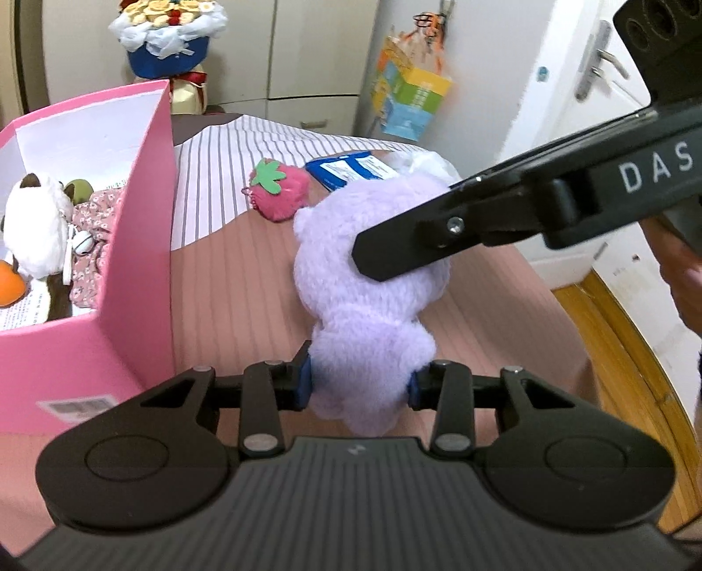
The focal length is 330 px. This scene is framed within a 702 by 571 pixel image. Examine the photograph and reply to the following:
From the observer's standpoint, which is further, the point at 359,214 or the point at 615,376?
the point at 615,376

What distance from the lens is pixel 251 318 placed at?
0.722ft

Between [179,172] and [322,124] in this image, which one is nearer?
[179,172]

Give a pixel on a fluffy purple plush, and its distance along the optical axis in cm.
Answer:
(366,307), 12.1 cm

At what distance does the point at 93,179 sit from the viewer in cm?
27.6

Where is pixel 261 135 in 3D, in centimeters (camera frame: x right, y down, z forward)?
(-13.1, -19.0, 42.0)

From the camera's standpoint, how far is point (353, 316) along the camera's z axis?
119mm

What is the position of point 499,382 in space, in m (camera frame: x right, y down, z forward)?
(0.045, 0.035, 0.091)

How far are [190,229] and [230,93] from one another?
0.82m

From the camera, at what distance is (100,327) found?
3.20 inches

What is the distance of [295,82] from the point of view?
94.2 cm

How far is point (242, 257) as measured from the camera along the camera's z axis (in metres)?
0.26

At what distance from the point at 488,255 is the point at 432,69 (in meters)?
0.60

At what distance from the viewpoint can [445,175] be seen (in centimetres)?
32.5

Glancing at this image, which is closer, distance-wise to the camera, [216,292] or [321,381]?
[321,381]

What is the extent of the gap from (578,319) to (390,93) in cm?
124.5

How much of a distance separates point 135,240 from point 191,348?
3.53 inches

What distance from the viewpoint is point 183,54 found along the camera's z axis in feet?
1.71

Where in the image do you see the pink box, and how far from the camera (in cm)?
(132, 272), 12.3 cm
